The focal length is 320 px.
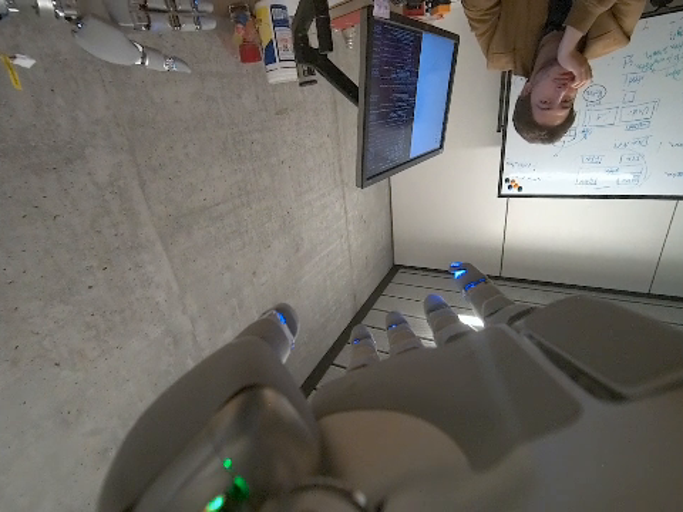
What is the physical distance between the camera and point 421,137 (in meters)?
1.095

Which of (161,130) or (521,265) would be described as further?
(521,265)

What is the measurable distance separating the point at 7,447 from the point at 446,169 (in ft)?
8.090

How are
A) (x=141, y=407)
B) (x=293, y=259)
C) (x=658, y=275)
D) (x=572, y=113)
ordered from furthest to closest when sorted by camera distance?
(x=658, y=275), (x=293, y=259), (x=572, y=113), (x=141, y=407)

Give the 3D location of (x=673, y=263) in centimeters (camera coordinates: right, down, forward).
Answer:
(196.4, 4.6, 186.1)

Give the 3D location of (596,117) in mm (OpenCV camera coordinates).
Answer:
(1308, -650, 1646)

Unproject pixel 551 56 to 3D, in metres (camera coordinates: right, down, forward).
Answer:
(0.724, -0.632, 1.118)

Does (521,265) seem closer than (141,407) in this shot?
No

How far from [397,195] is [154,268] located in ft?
6.537

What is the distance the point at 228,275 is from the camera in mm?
1244

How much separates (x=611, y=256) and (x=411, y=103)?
73.57 inches

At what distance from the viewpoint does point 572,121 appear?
45.77 inches

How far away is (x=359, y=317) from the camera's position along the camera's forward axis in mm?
2202

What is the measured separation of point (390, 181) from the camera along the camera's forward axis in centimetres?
260.0

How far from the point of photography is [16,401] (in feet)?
2.375

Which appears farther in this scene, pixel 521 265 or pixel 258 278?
pixel 521 265

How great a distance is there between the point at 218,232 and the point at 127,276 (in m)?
0.344

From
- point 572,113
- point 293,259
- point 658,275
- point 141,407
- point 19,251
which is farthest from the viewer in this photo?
point 658,275

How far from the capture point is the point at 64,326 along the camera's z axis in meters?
0.800

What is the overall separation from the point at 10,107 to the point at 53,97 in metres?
0.087

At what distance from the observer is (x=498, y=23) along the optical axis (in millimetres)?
1166

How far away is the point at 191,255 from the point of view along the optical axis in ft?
3.621

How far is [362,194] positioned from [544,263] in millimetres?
1358
